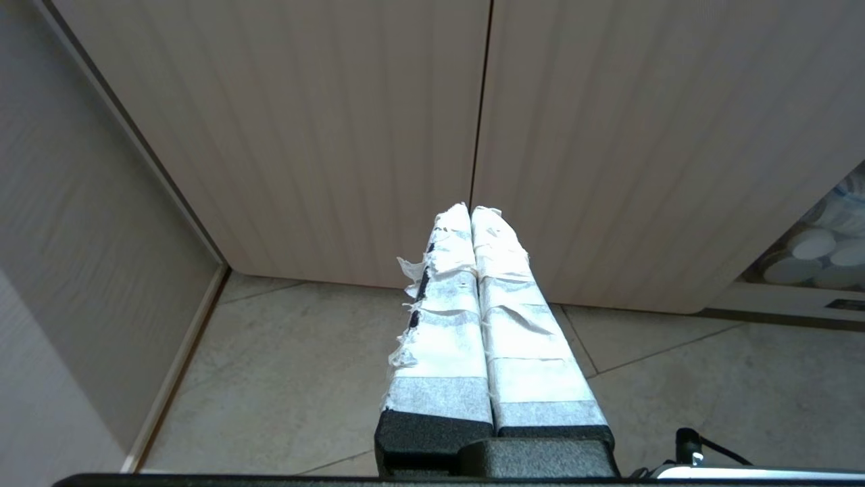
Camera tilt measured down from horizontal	53°
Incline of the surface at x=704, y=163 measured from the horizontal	87°
